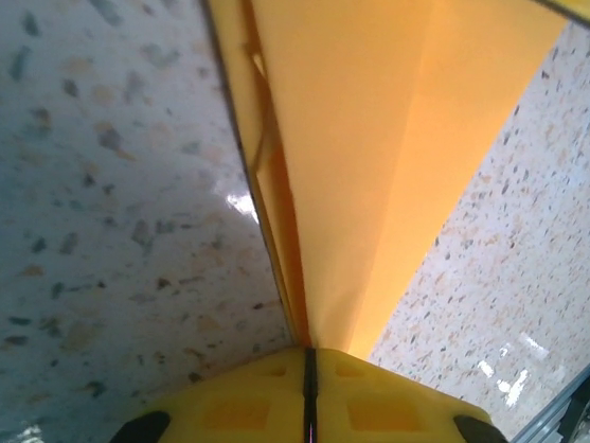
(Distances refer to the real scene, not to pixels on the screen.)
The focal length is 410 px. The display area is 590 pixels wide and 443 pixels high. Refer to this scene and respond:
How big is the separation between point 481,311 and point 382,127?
0.093m

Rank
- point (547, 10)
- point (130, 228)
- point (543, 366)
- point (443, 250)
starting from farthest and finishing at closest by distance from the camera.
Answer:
1. point (543, 366)
2. point (443, 250)
3. point (547, 10)
4. point (130, 228)

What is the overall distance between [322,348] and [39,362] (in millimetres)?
53

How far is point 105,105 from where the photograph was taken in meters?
0.050

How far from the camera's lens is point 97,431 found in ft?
0.231

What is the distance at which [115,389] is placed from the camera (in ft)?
0.226

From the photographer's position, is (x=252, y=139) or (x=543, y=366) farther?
(x=543, y=366)

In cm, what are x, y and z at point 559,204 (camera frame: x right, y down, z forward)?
(9.2, -0.6, 14.0)

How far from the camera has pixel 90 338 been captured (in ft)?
0.205

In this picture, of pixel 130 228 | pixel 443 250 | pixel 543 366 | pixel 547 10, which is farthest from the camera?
pixel 543 366

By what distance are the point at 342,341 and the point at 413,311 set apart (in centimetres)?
2.9

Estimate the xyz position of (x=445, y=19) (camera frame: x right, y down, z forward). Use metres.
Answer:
(0.027, -0.037, 0.074)

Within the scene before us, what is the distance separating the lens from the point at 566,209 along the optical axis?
0.146 m

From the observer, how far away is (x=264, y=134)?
6.3cm

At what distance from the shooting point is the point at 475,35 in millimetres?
80

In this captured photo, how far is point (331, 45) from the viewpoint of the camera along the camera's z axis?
0.204 feet

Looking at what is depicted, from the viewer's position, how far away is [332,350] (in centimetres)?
8.7

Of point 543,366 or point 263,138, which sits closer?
point 263,138

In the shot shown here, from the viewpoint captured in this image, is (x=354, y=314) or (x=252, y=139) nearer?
(x=252, y=139)

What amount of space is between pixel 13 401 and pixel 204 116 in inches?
1.93

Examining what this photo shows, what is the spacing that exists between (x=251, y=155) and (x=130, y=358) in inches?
1.52

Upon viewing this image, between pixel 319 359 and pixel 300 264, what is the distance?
19 mm

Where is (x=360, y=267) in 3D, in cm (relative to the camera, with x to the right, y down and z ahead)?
(1.4, 1.0, 8.8)
